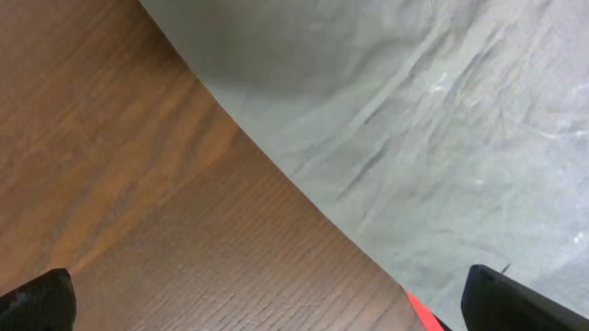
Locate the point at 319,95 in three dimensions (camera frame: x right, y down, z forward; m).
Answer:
(0.015, -0.043, 0.243)

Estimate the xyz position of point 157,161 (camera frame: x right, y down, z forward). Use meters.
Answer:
(-0.093, -0.003, 0.261)

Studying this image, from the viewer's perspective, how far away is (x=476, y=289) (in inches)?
3.60

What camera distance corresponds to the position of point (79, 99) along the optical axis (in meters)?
0.257

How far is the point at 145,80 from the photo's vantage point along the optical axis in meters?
0.263

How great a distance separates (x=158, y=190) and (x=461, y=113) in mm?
202

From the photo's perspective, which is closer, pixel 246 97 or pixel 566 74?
pixel 246 97

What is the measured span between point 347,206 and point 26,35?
0.245m

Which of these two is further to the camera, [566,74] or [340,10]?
[566,74]

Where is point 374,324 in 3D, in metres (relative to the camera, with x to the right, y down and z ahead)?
(0.053, 0.106, 0.271)

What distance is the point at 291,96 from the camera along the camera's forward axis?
24.2 cm

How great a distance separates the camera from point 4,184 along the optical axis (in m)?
0.248

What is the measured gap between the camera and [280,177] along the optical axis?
0.886ft

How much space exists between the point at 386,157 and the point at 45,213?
224mm

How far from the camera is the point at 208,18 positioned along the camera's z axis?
0.815ft

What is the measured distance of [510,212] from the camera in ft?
0.848

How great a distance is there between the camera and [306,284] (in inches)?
10.53

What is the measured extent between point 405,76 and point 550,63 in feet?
0.325

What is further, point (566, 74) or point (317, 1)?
point (566, 74)

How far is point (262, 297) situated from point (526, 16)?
250 millimetres

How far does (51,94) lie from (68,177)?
5.8 cm
